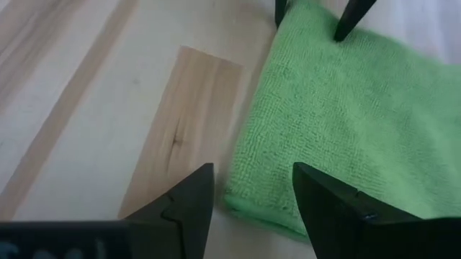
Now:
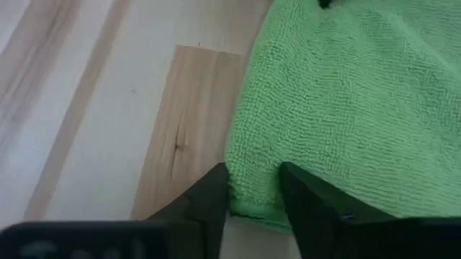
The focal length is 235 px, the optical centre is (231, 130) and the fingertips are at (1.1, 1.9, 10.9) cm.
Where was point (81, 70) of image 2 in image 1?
[82, 54]
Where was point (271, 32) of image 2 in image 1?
[284, 55]
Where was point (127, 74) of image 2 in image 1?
[131, 65]
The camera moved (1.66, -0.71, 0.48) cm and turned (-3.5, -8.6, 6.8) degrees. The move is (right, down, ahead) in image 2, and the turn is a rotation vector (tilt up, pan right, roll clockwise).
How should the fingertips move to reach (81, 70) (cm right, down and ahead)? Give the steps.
Match in image 1: (82, 54)
Lens distortion: small
With the camera's turn undone = (82, 54) rotated by (3.5, 8.6, -6.8) degrees = (117, 60)
Disparity in x = 117 - 81 = 36 px
Pixels from centre = 117 - 231 = -114 px
Depth = (focal length * move right - pixels from centre * move ahead) / disparity = (235 * 1.66 - (-114) * 0.48) / 36 = (390.1 - (-54.72)) / 36 = 444.82 / 36 = 12.4 cm
Right of the camera ~ -8.1 cm
Down from the camera ~ -3.2 cm
Offset = (right, down, depth) - fingertips = (-8.1, -3.2, 12.4) - (1.1, 1.9, 10.9) = (-9.2, -5.1, 1.5) cm
Between the fingers? no
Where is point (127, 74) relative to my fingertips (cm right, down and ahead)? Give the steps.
Match in image 1: (131, 65)
Lens distortion: small
With the camera's turn undone = (131, 65) rotated by (3.5, 8.6, -6.8) degrees = (162, 63)
Disparity in x = 162 - 127 = 35 px
Pixels from centre = 162 - 231 = -69 px
Depth = (focal length * move right - pixels from centre * move ahead) / disparity = (235 * 1.66 - (-69) * 0.48) / 35 = (390.1 - (-33.12)) / 35 = 423.22 / 35 = 12.1 cm
Right of the camera = (x - centre x) * depth / focal length = (127 - 231) * 12.1 / 235 = -5.4 cm
Down from the camera = (y - centre y) * depth / focal length = (74 - 130) * 12.1 / 235 = -2.9 cm
Offset = (right, down, depth) - fingertips = (-5.4, -2.9, 12.1) - (1.1, 1.9, 10.9) = (-6.5, -4.8, 1.2) cm
Between the fingers? no
